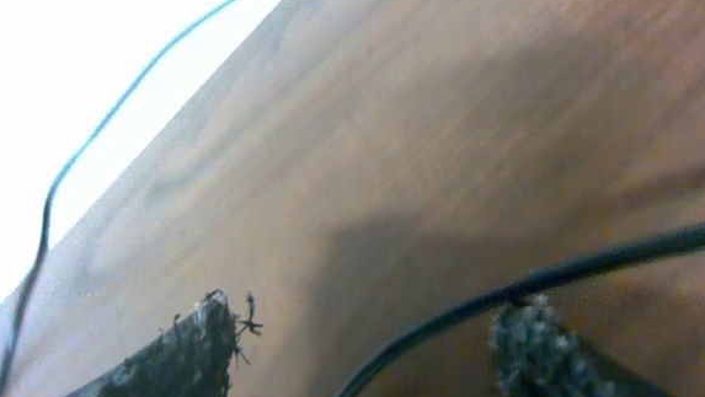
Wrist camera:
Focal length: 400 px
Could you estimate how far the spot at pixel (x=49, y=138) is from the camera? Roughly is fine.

28 centimeters

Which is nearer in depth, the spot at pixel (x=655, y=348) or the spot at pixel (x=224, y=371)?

The spot at pixel (x=655, y=348)

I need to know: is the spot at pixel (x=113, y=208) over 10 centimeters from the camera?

Yes

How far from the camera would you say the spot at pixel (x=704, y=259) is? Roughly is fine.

8 centimeters

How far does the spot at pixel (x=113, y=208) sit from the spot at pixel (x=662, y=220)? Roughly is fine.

26 centimeters

